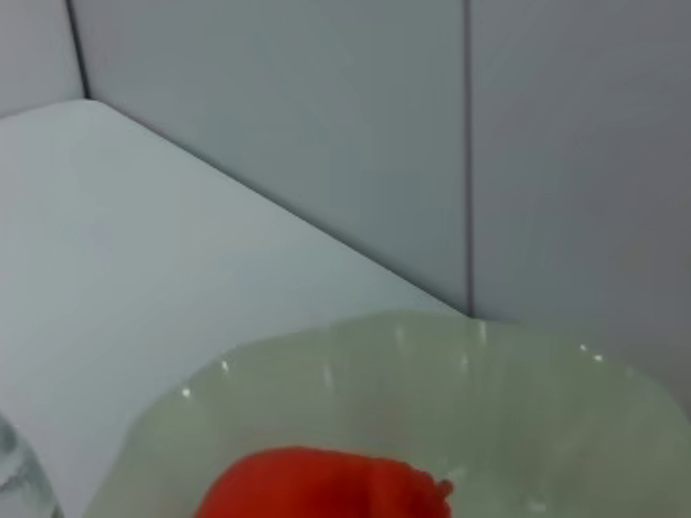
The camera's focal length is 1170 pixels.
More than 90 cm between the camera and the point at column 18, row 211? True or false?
False
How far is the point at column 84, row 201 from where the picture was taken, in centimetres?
72 cm
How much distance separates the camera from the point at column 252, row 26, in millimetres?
655 mm
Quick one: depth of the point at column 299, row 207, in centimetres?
69 cm
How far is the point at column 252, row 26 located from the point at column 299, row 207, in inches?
4 in
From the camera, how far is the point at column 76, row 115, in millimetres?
843 mm
